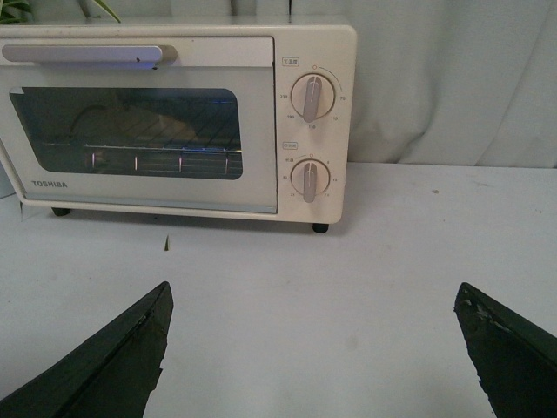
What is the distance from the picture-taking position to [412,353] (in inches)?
9.96

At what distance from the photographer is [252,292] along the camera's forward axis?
30.6 centimetres

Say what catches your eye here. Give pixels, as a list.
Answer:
- oven (174, 123)

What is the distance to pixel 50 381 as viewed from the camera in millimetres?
63

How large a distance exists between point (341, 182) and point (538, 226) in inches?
9.88

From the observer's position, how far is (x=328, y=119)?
11.32 inches

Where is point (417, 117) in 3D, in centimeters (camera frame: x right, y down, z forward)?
(19.2, -13.2, 47.9)

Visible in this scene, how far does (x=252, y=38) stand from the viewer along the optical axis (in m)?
0.264

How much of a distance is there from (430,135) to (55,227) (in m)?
0.499

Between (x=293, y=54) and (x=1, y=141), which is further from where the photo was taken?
(x=1, y=141)

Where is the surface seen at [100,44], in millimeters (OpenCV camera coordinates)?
(-143, -135, 275)

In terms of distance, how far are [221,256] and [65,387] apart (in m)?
0.285

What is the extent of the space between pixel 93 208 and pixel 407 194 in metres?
0.375

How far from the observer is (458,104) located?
0.464 metres

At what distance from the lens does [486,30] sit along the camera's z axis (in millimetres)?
411

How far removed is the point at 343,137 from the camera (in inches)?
11.57

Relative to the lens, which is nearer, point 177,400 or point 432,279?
point 177,400
